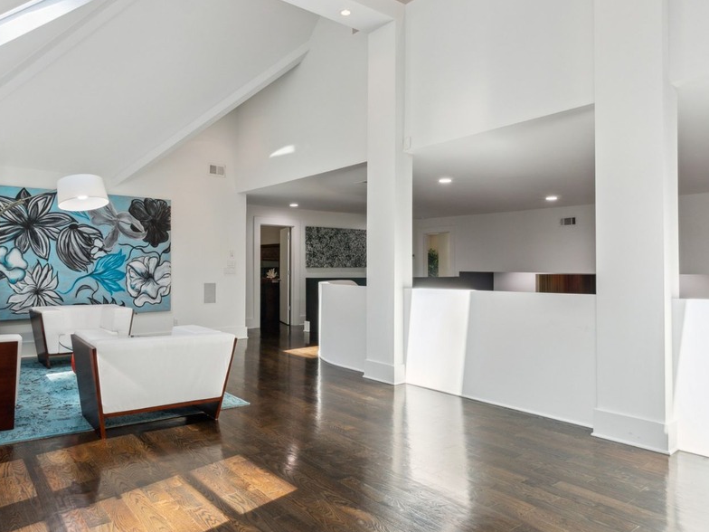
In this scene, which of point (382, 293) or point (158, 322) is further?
point (158, 322)

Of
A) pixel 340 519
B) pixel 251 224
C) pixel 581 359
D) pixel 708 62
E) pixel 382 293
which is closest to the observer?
pixel 340 519

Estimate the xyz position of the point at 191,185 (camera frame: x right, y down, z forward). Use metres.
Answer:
(-2.75, -1.34, 8.41)

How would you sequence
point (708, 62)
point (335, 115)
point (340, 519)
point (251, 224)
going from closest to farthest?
point (340, 519) → point (708, 62) → point (335, 115) → point (251, 224)

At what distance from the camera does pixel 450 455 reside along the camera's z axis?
11.5ft

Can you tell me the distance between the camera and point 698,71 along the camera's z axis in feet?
11.9

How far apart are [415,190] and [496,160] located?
205 centimetres

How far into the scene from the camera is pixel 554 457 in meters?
3.55

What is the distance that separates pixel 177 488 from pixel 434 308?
128 inches

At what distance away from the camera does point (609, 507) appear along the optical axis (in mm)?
2843

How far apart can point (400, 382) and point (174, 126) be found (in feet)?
15.3

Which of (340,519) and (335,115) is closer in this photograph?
(340,519)

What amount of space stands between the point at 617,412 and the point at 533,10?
325 centimetres

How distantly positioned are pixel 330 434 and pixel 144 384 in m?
1.42

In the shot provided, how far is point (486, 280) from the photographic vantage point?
28.3 feet

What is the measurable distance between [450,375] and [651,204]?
2.34 m

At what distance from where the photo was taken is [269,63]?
713cm

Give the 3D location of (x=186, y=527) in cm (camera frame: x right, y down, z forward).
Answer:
(-80, 124, 241)

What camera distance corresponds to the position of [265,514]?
256 cm

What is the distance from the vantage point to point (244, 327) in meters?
8.95

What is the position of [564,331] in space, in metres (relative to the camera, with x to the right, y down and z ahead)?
(1.67, 0.53, 4.40)

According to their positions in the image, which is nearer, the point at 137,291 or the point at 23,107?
the point at 23,107

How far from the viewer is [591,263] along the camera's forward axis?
31.6ft
